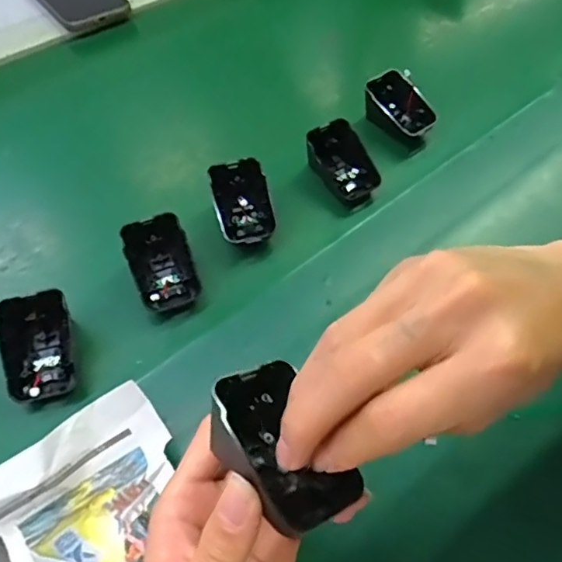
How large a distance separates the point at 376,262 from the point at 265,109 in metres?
0.72

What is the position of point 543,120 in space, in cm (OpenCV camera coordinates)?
(25.8, -15.8, 52.0)

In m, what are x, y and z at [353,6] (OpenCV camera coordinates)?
(0.120, -0.447, 0.881)

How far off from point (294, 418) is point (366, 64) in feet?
2.95

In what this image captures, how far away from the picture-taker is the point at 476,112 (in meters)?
0.92

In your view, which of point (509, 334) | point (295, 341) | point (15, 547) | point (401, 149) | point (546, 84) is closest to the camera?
point (509, 334)

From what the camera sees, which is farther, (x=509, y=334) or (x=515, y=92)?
(x=515, y=92)

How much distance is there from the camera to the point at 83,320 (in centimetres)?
42.7

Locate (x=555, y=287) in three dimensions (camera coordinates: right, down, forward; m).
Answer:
(0.108, 0.002, 0.209)

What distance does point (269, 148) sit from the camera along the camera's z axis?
1.12 m

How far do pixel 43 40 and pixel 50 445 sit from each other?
463 millimetres

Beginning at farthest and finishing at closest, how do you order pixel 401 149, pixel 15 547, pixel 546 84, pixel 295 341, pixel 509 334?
pixel 546 84, pixel 401 149, pixel 295 341, pixel 15 547, pixel 509 334

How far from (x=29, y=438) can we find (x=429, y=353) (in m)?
0.30

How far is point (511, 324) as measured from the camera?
0.18 m

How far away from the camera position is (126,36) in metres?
0.66

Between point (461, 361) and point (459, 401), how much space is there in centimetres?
1.4

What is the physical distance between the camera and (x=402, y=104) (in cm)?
51.3

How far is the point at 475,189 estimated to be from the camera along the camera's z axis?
0.47 meters

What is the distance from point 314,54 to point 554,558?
871mm

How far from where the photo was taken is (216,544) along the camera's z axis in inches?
8.49

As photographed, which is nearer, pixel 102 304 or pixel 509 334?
pixel 509 334

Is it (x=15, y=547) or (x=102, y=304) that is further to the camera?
(x=102, y=304)

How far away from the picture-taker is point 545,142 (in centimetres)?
51.1
